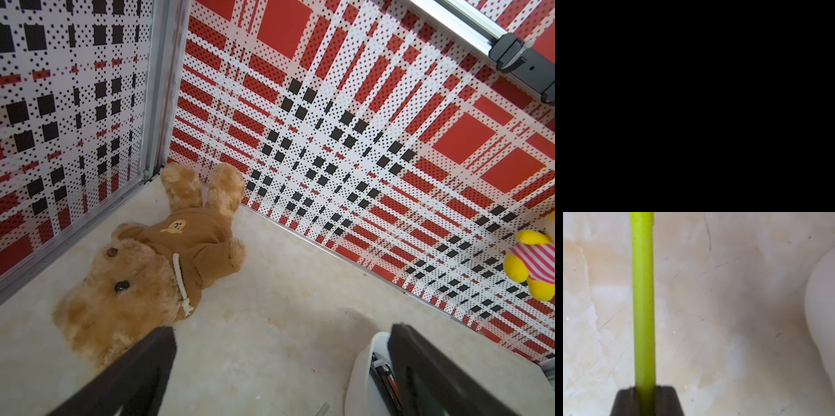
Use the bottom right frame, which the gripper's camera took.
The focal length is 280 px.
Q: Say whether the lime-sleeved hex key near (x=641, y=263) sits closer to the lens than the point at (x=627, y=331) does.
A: Yes.
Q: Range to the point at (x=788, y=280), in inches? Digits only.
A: 7.9
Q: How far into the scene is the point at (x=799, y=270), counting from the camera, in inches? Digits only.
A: 7.9
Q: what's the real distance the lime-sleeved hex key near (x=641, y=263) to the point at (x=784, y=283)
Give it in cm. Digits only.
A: 13.3
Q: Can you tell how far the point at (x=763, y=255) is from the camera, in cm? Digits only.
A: 19.7
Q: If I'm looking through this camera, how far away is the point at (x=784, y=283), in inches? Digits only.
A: 7.9
